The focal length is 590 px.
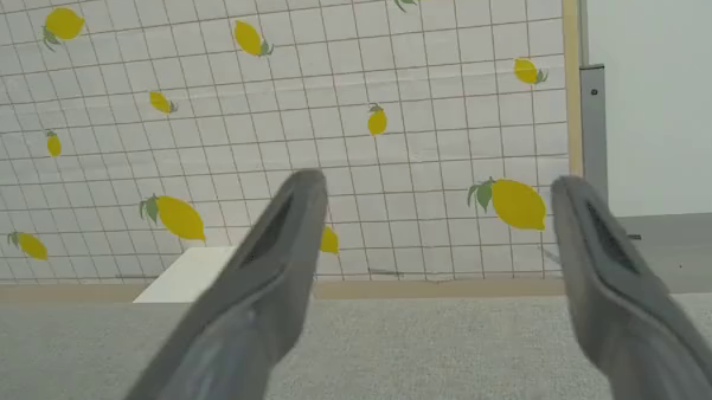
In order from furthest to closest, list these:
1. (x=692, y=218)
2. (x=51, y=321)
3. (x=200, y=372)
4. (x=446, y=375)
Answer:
(x=692, y=218)
(x=51, y=321)
(x=446, y=375)
(x=200, y=372)

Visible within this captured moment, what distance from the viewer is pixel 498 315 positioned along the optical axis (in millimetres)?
403

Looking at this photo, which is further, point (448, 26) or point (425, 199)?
point (425, 199)

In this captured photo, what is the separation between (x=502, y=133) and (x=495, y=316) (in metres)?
0.48

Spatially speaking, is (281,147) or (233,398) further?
(281,147)

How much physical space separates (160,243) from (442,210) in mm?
513

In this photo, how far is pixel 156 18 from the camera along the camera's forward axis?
0.90 metres

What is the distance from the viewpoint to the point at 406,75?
0.83m

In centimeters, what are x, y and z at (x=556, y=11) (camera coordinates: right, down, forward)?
(26.9, -25.3, 74.3)

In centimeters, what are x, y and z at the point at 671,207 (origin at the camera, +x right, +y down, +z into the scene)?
(56.2, 1.6, 99.9)

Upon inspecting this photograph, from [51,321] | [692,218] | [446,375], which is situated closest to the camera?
[446,375]

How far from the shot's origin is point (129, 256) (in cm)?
112.2

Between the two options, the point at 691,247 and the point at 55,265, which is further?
the point at 55,265

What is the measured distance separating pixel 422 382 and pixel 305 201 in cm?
27.0

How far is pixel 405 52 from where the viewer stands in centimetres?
82.2

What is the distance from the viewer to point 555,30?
0.75 metres

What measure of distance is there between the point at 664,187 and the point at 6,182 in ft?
3.87

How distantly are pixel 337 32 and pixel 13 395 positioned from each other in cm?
59.6

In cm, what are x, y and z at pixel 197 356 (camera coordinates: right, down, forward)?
(-1.9, 1.9, 7.6)

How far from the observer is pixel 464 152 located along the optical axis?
861mm

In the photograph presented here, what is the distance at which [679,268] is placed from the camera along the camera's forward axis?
3.371 ft

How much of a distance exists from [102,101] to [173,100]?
12.9 centimetres

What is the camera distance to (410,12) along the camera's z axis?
0.80 m
